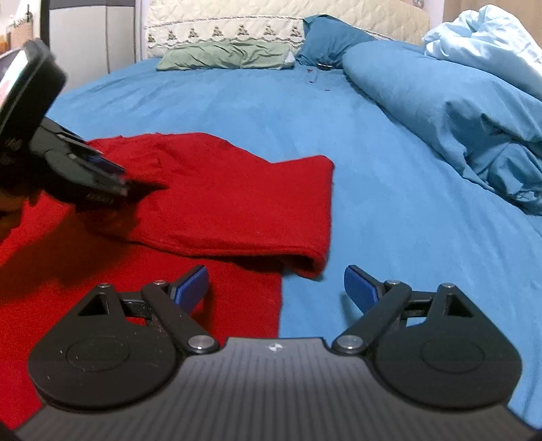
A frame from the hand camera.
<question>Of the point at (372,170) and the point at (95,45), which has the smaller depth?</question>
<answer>The point at (372,170) is closer.</answer>
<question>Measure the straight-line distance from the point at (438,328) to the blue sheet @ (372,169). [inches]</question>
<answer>approx 11.5 inches</answer>
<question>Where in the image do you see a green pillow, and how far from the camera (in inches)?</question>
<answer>(223,54), 37.4 inches</answer>
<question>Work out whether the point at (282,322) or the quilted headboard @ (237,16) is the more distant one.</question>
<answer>It would be the quilted headboard @ (237,16).</answer>
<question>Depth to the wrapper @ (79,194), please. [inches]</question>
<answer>The camera can't see the wrapper from here.</answer>
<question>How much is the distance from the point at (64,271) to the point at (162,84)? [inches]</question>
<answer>28.8 inches</answer>
